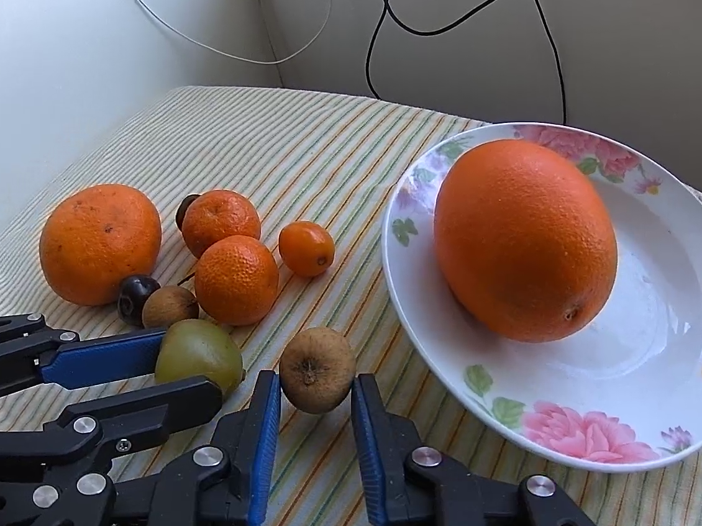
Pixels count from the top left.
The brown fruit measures 0.02 metres across.
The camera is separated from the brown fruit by 0.11 metres.
